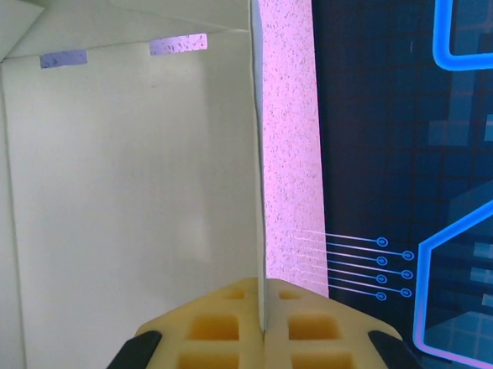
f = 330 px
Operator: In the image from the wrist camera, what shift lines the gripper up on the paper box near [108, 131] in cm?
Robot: To point right at the paper box, I need to shift 5.4 centimeters to the left and 3.4 centimeters up.
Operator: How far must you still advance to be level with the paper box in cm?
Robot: In the pointing direction, the distance still to close between the jaws and the paper box is 4.1 centimeters.
